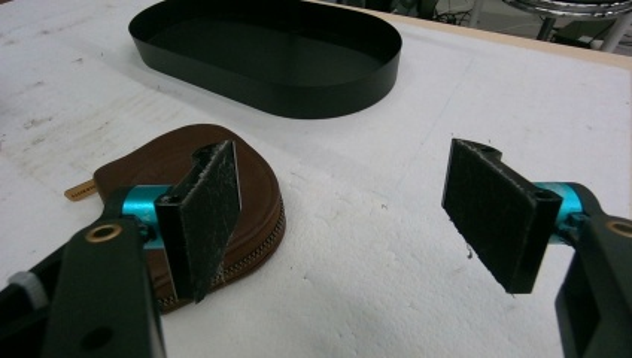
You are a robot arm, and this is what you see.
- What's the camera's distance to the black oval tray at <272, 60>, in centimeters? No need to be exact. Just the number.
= 32
